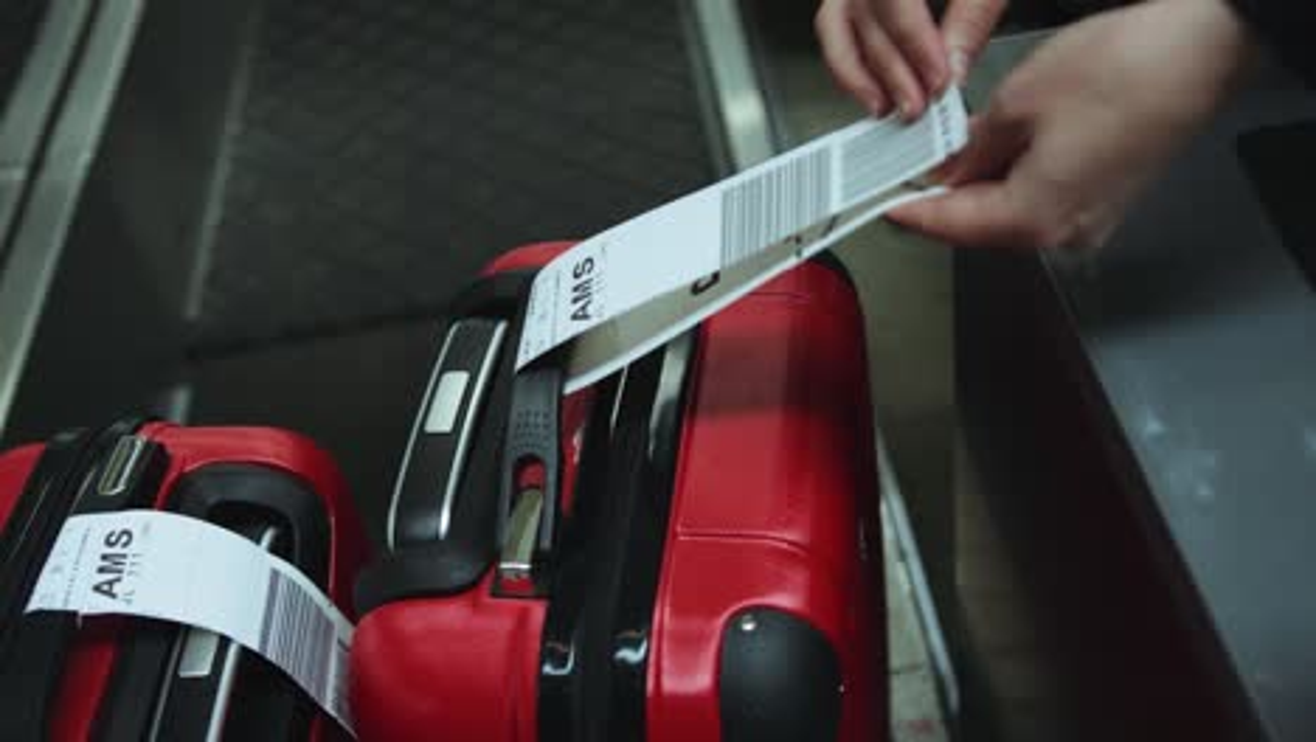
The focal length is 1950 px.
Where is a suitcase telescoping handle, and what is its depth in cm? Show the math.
Location: (445, 434)
Edge pixels: (406, 546), (482, 319)
Apparent size = sqrt((482 - 406)**2 + (546 - 319)**2) = 239 px
Physical size ~ 11.1 cm
Distance from the camera = focal length * physical size / apparent size = 1950 * 11.1 / 239 = 90.6 cm
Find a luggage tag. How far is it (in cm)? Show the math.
Location: (726, 243)
Edge pixels: (518, 349), (963, 119)
Apparent size = sqrt((963 - 518)**2 + (349 - 119)**2) = 501 px
Physical size ~ 21.2 cm
Distance from the camera = focal length * physical size / apparent size = 1950 * 21.2 / 501 = 82.5 cm
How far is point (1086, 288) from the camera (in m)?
0.823
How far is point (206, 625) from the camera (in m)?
0.858
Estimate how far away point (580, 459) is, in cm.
87.6
